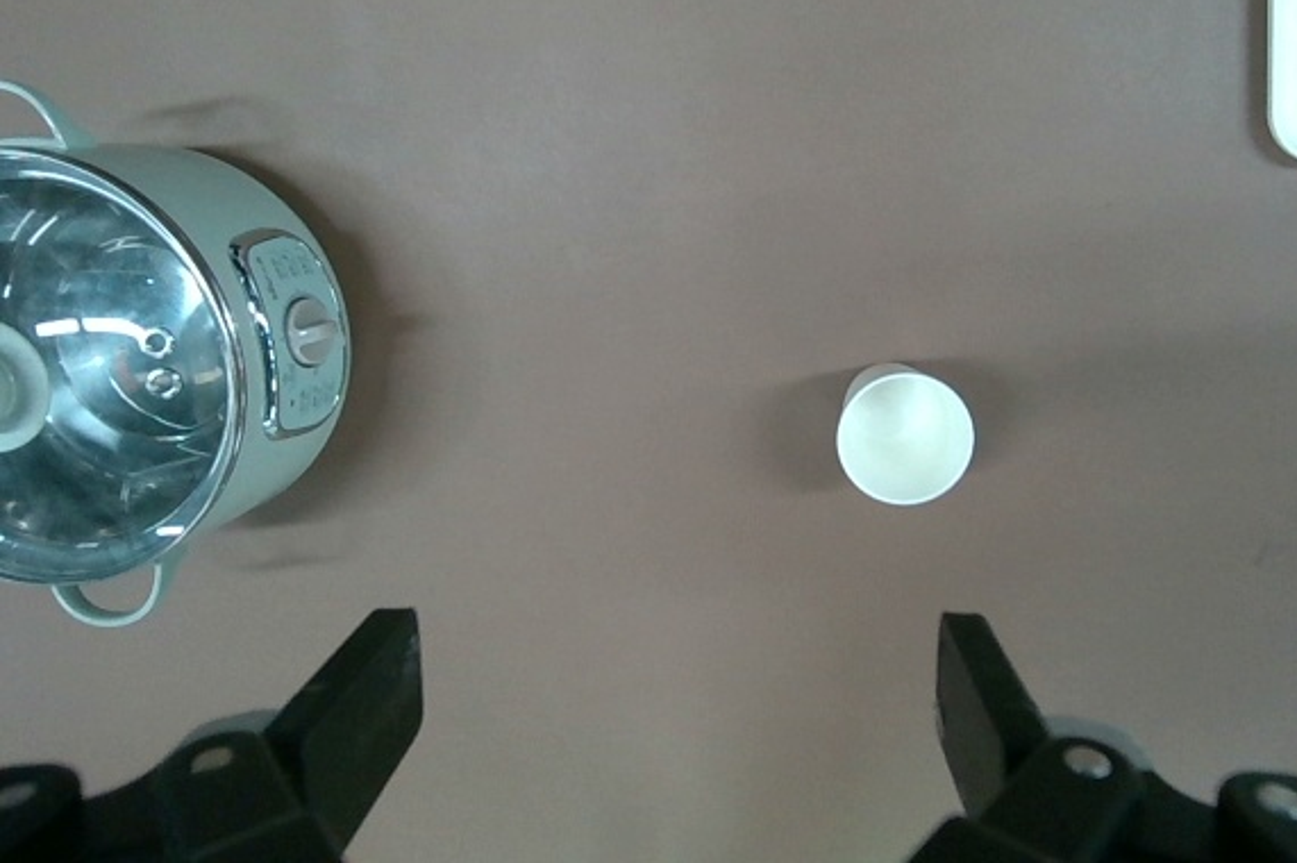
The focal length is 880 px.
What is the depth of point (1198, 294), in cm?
55.8
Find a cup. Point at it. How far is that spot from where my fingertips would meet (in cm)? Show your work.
Where the fingertips would meet: at (678, 660), depth ≈ 16.4 cm
Cup: at (905, 430), depth ≈ 49.8 cm
Ahead = object depth − fingertip depth = 49.8 − 16.4 = 33.4 cm
Right of the fingertips ≈ 10.7 cm
Down from the fingertips ≈ -0.4 cm
Total distance = √(ahead² + right² + down²) = √(33.4² + 10.7² + (-0.4)²) = 35.1 cm
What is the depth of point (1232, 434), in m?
0.57
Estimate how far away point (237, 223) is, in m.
0.50
